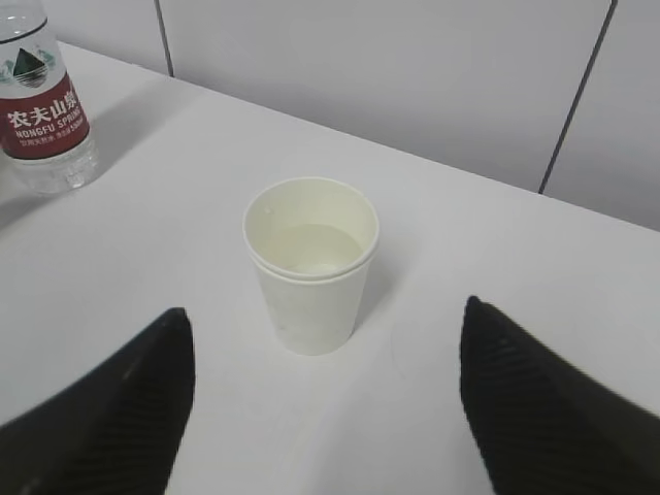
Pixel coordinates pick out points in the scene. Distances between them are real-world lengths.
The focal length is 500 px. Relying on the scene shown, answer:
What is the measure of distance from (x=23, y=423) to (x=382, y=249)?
0.315 metres

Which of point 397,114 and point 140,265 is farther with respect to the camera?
point 397,114

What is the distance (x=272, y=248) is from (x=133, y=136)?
24.7 cm

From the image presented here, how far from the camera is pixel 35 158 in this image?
1.304ft

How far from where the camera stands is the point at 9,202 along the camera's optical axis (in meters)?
0.415

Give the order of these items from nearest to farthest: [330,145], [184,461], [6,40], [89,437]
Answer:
[89,437], [184,461], [6,40], [330,145]

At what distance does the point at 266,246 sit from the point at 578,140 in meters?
0.269

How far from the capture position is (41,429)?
0.071m

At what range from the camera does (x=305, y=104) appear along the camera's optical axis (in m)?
0.512

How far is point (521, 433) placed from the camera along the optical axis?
90mm

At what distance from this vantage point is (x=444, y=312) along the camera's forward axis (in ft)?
1.098

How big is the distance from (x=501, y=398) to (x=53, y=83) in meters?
0.397

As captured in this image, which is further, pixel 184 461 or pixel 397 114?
pixel 397 114

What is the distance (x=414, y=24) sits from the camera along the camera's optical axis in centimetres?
40.8

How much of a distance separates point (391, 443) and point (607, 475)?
8.72 inches

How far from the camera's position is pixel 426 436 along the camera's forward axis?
275 mm

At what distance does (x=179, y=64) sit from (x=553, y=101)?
380 mm

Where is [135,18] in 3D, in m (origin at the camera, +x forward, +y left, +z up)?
(0.538, 0.207, 0.222)

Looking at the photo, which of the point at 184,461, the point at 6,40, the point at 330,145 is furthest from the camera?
the point at 330,145

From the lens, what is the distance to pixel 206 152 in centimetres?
46.3

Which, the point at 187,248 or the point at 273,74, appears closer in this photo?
the point at 187,248

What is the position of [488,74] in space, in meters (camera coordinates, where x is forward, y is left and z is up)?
(0.405, -0.124, 0.123)

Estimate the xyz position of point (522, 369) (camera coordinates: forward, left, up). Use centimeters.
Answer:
(9.1, -3.4, -2.5)
